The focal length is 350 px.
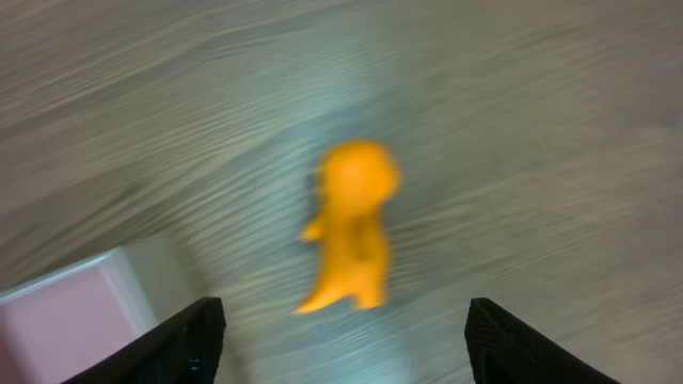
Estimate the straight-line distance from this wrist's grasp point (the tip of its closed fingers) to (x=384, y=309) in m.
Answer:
0.264

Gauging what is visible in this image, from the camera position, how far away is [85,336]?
338 millimetres

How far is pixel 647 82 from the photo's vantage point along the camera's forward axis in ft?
1.064

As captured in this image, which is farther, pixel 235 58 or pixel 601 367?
pixel 601 367

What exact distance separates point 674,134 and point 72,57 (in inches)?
22.53

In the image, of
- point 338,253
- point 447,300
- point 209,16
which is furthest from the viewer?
point 447,300

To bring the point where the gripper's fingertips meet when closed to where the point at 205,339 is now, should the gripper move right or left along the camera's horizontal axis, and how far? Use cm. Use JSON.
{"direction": "left", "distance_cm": 3.3}

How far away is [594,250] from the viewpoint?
13.36 inches

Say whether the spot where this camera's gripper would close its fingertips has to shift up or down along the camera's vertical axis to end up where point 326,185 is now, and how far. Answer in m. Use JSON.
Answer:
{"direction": "up", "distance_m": 0.040}

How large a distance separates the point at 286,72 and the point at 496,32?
0.649 ft

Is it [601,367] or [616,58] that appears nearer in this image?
[616,58]

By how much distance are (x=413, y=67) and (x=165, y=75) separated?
0.752ft

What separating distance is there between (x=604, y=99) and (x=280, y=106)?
307mm

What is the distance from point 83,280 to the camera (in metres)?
0.330

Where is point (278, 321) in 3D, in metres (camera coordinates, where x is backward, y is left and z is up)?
(-0.341, 0.060, -0.129)

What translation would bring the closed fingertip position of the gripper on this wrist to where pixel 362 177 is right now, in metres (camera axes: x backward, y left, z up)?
(-0.189, -0.020, 0.046)

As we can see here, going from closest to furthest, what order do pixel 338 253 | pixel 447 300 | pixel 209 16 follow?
1. pixel 338 253
2. pixel 209 16
3. pixel 447 300

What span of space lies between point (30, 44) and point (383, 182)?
0.344m

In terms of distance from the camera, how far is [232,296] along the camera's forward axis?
0.338 meters

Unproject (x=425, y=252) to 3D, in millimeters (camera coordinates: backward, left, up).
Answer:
(-337, -84, -60)

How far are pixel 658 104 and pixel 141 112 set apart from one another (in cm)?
48.9

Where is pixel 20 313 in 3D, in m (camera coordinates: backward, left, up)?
(-0.335, 0.310, -0.119)

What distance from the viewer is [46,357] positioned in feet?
1.115

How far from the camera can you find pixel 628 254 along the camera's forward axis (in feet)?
1.116

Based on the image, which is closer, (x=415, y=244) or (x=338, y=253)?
(x=338, y=253)

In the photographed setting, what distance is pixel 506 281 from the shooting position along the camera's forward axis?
1.118 ft

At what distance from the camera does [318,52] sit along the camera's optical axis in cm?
31.8
